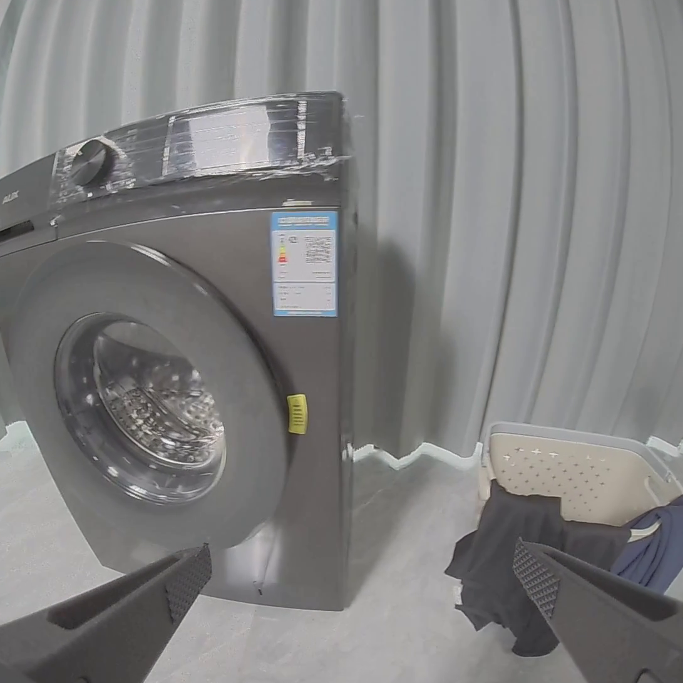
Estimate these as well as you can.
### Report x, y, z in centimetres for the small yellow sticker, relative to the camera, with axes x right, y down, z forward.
(-7.2, 1.5, 39.0)

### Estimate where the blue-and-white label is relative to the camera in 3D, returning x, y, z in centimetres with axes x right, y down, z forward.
(-5.3, -15.2, 31.5)

